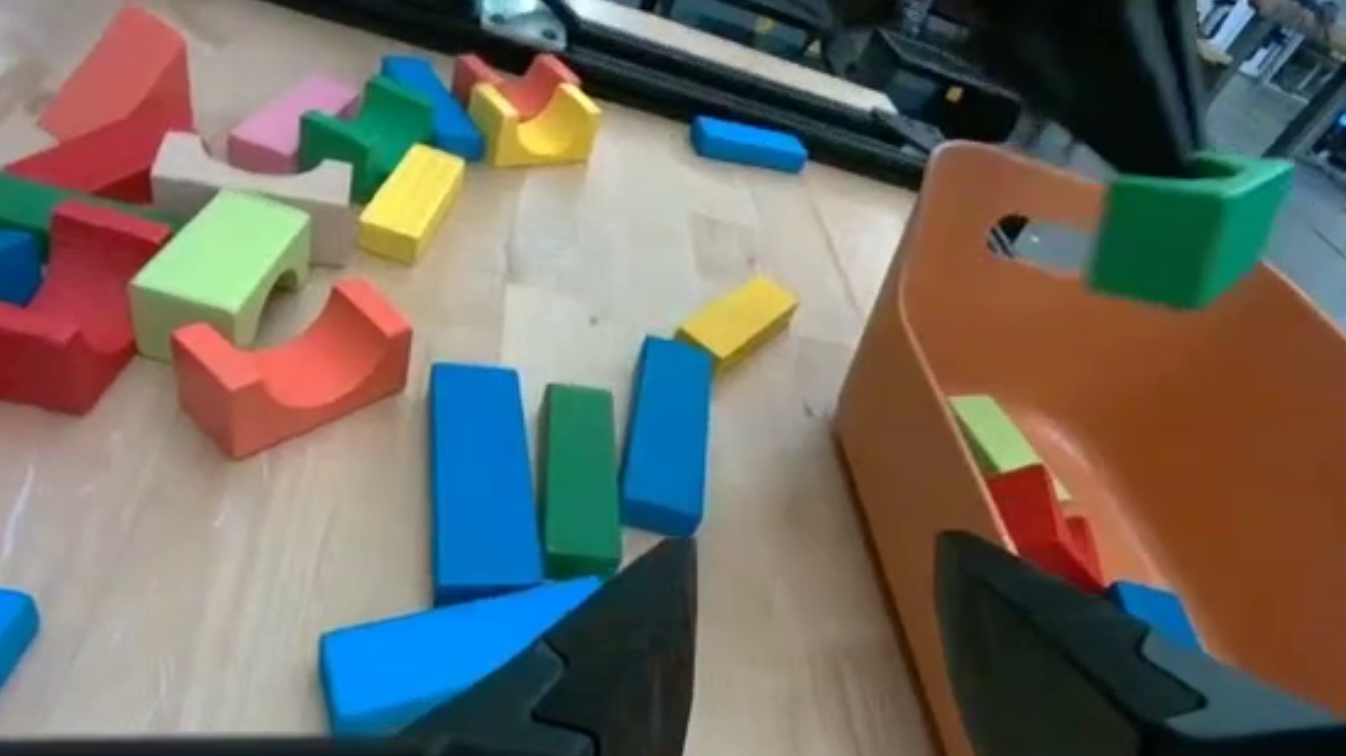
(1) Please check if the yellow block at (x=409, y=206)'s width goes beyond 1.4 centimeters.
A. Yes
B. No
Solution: A
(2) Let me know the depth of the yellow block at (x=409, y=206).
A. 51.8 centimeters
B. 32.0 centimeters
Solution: B
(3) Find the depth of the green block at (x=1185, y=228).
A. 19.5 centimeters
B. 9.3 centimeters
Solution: A
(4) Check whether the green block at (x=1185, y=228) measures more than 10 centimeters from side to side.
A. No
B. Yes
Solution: A
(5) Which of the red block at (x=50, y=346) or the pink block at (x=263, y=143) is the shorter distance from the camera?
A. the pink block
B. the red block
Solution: B
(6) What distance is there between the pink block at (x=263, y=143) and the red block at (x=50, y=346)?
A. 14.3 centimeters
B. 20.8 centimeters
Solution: A
